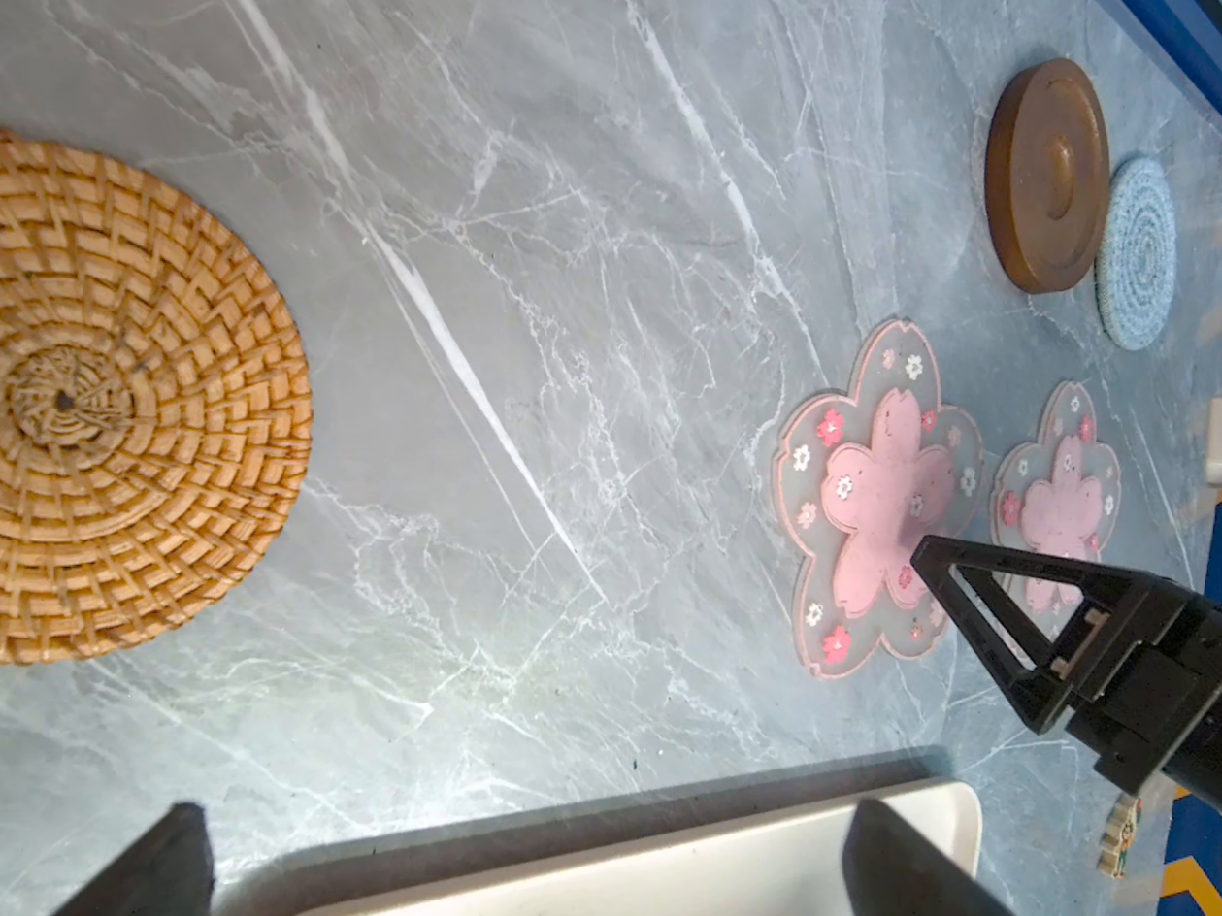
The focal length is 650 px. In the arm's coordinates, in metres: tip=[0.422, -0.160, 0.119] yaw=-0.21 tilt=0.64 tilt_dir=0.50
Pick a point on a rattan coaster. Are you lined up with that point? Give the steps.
Rattan coaster: pixel (6, 390)
Where the gripper would land if lowered vertically: (339, 638)
Offset right in the image ≈ -0.071 m
Offset up in the image ≈ 0.064 m
Image right, in the arm's axes = (cos(yaw), sin(yaw)) = (cos(-0.21), sin(-0.21)) = (0.978, -0.208)
Image up, in the arm's axes = (-sin(yaw), cos(yaw)) = (0.208, 0.978)
Move = offset right * image right + offset up * image up = -0.071 * (0.978, -0.208) + 0.064 * (0.208, 0.978) = (-0.056, 0.077) m
Goal = tip + move = (0.422, -0.160) + (-0.056, 0.077) = (0.366, -0.083) m
Distance to move = sqrt((-0.056)^2 + 0.077^2) = 0.095 m
Lined up (within 0.02 m)? 0.095 >= 0.02, so no
